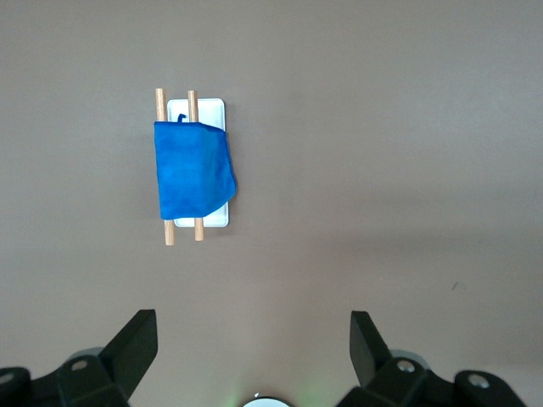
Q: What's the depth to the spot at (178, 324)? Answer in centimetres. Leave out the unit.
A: 68.8
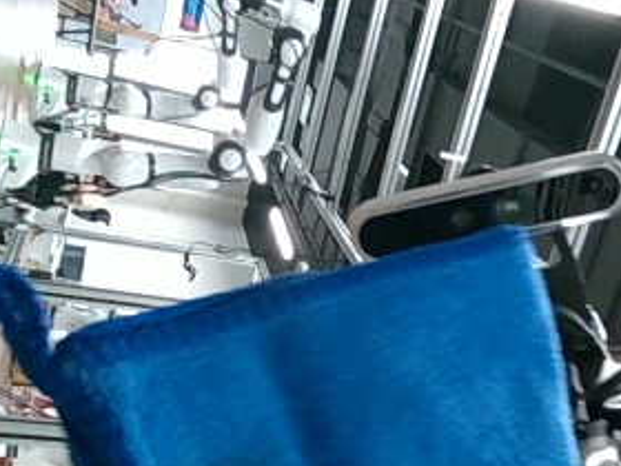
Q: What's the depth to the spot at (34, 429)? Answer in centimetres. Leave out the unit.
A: 164.9
